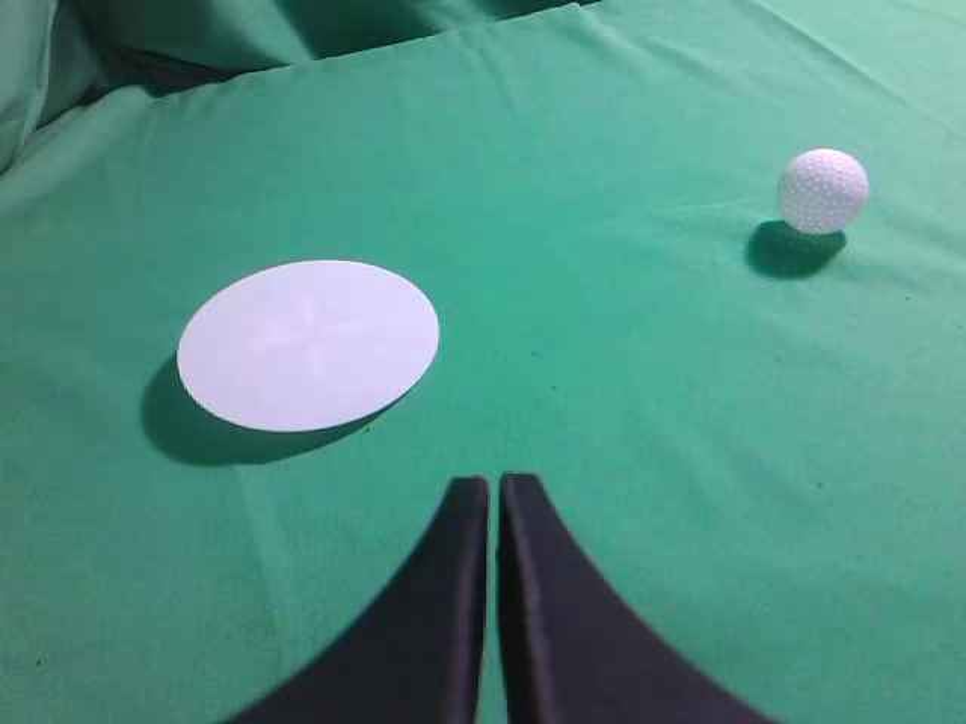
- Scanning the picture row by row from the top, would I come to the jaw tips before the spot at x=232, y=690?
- Yes.
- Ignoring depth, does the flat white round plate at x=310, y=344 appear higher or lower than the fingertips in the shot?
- The flat white round plate at x=310, y=344 is higher in the shot.
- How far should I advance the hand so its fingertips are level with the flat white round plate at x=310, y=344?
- The flat white round plate at x=310, y=344 lies ahead of the gripper tips, along the gripper axis, by 222 millimetres.
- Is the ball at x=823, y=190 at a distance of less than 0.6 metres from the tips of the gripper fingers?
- Yes
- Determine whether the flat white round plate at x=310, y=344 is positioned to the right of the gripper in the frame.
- No
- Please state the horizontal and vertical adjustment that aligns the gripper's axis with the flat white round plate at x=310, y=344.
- The in-plane displacement from the gripper axis to the flat white round plate at x=310, y=344 amounts to 85 millimetres left and 56 millimetres down.
